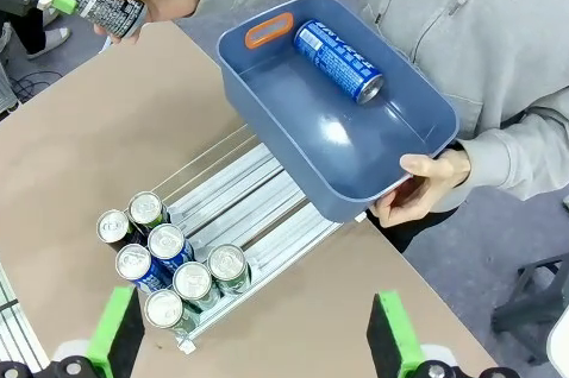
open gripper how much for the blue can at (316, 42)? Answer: Maybe 0.049m.
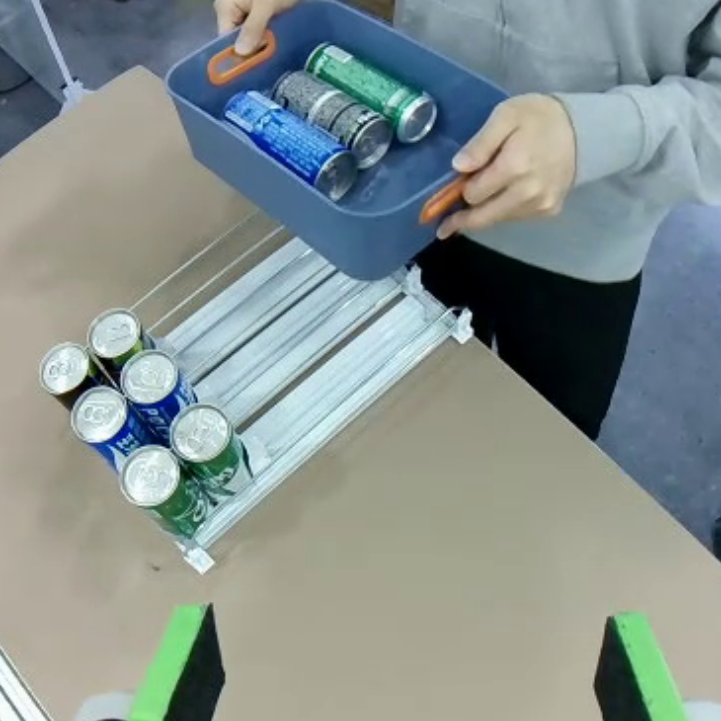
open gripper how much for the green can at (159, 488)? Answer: Maybe 0.044m.
